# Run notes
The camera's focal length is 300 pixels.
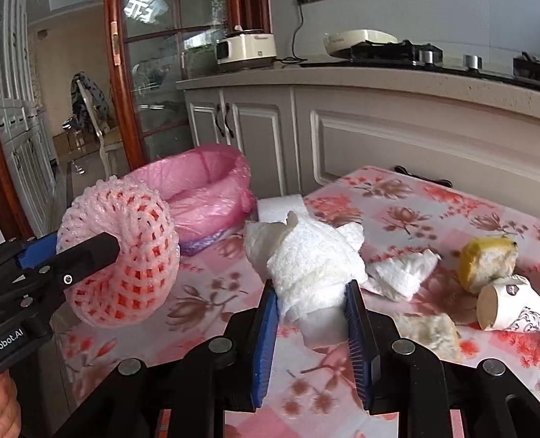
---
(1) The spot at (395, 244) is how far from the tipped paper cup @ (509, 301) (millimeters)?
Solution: 181
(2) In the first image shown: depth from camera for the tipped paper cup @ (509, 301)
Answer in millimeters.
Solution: 187
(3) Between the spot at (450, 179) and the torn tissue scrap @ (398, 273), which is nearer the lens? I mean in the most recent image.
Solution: torn tissue scrap @ (398, 273)
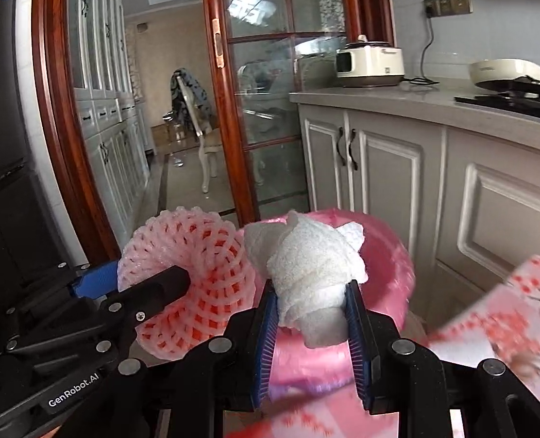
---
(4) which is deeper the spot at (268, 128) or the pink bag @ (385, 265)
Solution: spot at (268, 128)
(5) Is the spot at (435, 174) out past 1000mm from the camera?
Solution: no
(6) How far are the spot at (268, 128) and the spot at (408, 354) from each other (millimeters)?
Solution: 1379
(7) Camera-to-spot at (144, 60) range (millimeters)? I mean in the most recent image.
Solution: 4532
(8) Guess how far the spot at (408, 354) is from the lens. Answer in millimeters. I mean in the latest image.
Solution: 69
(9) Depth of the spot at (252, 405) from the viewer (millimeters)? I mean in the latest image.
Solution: 67
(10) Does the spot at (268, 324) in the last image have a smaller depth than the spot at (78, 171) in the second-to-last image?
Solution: yes
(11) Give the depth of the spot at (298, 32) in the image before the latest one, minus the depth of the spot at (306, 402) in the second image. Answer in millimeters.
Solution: 1058
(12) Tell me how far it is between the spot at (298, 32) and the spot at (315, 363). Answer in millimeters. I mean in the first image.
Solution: 1516
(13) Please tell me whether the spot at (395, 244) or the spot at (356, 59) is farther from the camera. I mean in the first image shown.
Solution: spot at (356, 59)
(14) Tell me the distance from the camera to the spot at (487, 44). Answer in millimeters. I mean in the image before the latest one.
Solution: 667
